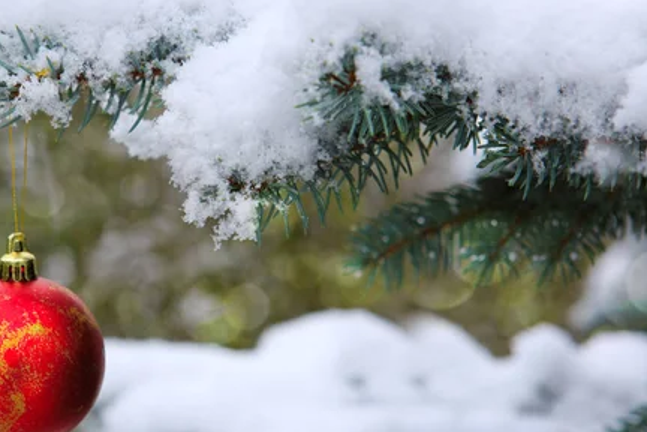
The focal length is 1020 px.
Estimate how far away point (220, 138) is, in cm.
29.6
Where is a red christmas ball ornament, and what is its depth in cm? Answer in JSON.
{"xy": [18, 357], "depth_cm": 35.2}
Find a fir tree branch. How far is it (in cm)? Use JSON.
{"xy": [511, 230], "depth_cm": 41.4}
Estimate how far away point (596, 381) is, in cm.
60.2
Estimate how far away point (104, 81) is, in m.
0.307
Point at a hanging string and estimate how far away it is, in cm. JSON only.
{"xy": [14, 176], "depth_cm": 34.3}
